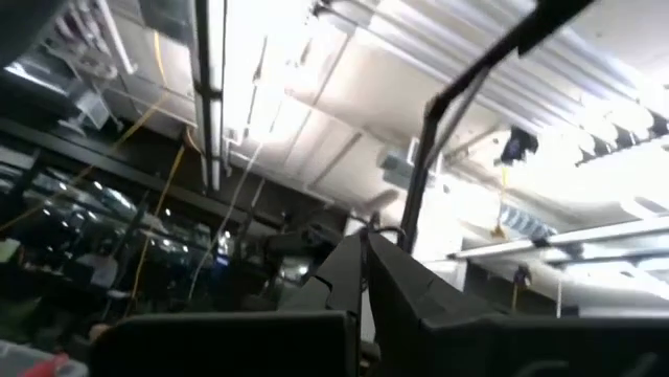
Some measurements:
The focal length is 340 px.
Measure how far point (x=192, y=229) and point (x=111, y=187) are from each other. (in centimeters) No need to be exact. roughly 117 cm
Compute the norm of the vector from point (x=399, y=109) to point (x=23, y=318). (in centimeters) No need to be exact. roughly 402 cm
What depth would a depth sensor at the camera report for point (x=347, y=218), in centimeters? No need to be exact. roughly 493 cm
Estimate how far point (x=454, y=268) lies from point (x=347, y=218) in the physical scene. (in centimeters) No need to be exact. roughly 160 cm
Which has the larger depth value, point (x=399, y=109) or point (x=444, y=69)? point (x=399, y=109)
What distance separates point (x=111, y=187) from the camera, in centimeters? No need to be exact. roughly 432 cm
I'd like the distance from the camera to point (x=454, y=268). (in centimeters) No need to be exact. roughly 443 cm
